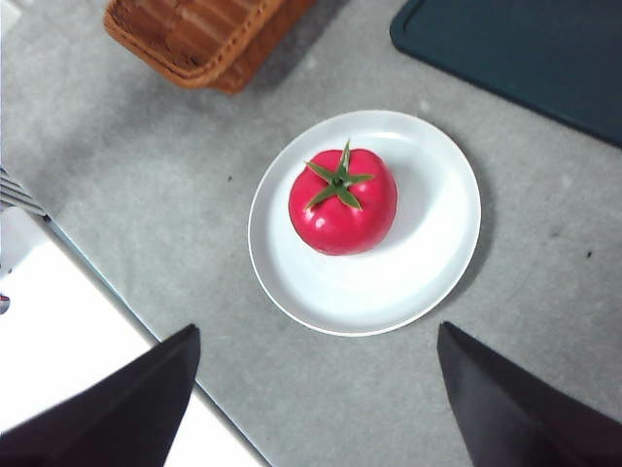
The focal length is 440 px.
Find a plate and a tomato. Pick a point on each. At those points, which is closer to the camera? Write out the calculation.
Plate: at (370, 292), depth ≈ 33.3 cm
Tomato: at (344, 194), depth ≈ 29.4 cm
Depths: 29.4 < 33.3
Closer to the camera: tomato
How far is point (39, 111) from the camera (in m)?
0.549
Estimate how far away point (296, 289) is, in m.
0.353
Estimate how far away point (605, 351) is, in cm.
27.3
